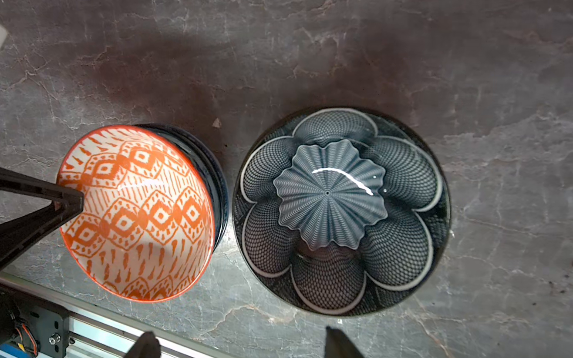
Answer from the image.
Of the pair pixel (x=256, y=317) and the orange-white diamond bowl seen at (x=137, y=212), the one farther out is pixel (x=256, y=317).
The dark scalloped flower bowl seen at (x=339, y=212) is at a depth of 0.21 metres.
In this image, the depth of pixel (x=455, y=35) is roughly 0.24 metres.
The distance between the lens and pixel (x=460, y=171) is 0.26 metres.
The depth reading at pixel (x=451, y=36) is 0.24 metres.
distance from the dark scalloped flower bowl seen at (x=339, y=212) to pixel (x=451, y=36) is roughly 0.15 metres
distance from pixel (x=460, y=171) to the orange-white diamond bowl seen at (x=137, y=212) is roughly 0.27 metres
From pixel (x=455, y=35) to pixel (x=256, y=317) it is 0.29 metres.
